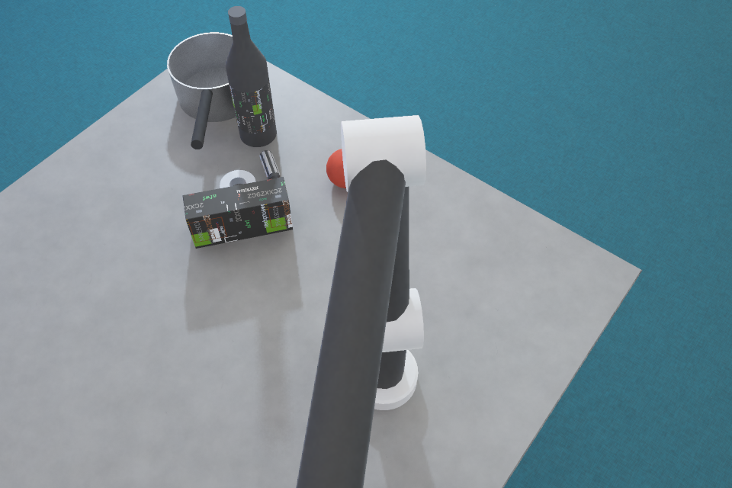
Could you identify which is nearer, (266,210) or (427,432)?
(427,432)

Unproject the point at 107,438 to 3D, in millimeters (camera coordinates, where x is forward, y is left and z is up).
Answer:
(1089, 400, -301)

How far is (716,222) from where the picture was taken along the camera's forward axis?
2.111 metres

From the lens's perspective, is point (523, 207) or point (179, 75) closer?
point (523, 207)

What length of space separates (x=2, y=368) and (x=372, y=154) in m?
0.768

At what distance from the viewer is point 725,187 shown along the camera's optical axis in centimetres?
218.7

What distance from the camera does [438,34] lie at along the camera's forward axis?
258.4 centimetres

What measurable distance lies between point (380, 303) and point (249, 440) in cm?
46.9

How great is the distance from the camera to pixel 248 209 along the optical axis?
1231mm

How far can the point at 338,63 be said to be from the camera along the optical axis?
8.183ft

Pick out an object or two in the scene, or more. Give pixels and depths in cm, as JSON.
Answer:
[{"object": "screwdriver", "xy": [269, 165], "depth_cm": 136.9}, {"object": "bottle", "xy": [249, 85], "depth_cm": 128.9}]

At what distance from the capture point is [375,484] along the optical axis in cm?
105.2

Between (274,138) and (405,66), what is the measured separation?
1170 mm

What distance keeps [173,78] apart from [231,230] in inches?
14.31

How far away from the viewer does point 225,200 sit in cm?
123.6

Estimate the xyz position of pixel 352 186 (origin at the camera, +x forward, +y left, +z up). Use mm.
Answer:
(796, 15, 65)

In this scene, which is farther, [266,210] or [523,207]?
[523,207]

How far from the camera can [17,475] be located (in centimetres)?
105.7
